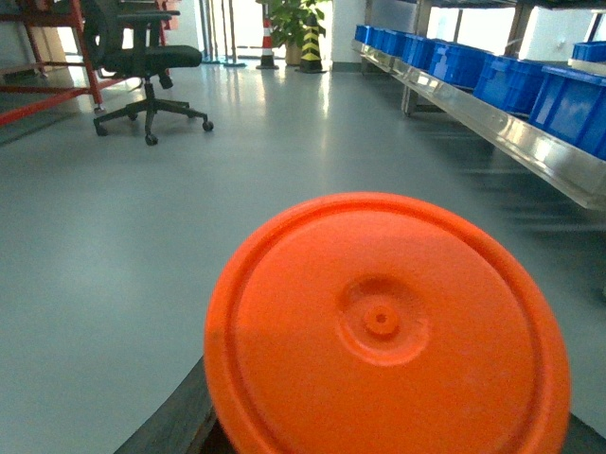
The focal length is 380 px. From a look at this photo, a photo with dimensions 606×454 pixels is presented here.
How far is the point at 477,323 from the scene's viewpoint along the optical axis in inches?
2.55

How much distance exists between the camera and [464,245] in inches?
2.64

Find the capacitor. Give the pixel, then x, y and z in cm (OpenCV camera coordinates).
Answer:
[384, 331], at (1.3, 1.7, 6.6)

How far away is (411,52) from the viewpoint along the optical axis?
83.74 inches

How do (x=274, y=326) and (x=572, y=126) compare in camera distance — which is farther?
(x=572, y=126)

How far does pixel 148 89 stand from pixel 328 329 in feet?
8.002

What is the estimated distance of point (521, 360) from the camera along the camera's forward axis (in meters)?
0.063

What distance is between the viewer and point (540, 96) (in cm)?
106.2

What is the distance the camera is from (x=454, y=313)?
0.066 m

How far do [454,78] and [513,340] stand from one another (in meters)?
1.794

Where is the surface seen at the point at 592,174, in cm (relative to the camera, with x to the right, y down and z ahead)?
(63.0, -13.6, 83.6)

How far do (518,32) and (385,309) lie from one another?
2904mm

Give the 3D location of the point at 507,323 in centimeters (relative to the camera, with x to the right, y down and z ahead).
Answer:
(3.4, 1.5, 6.4)

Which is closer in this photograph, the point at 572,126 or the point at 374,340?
the point at 374,340

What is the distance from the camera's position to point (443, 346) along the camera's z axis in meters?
0.065

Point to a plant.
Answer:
(293, 29)

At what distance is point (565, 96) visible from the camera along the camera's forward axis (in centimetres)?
96.7
